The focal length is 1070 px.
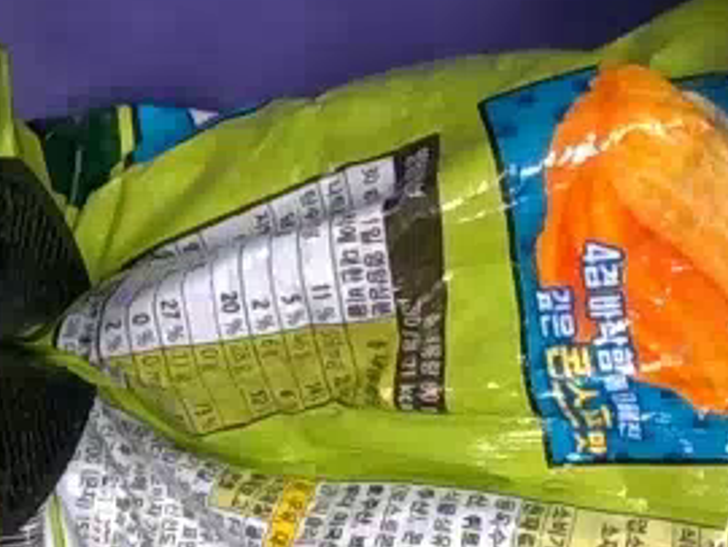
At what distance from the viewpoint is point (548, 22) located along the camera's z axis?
0.234 metres

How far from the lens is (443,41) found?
235mm

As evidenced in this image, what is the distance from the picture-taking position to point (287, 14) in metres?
0.239

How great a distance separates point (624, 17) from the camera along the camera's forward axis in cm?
23.4
